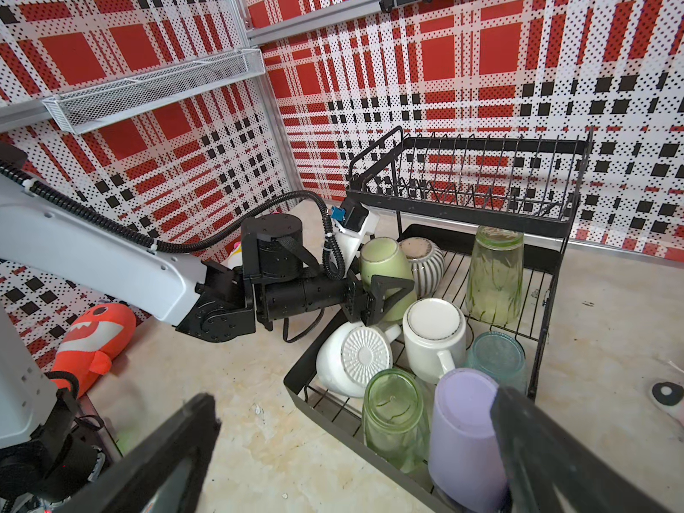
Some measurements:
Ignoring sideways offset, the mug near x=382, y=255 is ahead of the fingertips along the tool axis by 12 inches.
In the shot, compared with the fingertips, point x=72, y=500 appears lower.
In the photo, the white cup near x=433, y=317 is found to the right of the gripper.
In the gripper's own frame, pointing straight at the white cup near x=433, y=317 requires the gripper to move down.
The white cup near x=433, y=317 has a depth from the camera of 15 inches.
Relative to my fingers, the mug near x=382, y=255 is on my right.
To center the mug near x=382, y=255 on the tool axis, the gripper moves 2 inches to the right and 4 inches down.
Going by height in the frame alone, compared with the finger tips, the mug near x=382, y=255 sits higher.
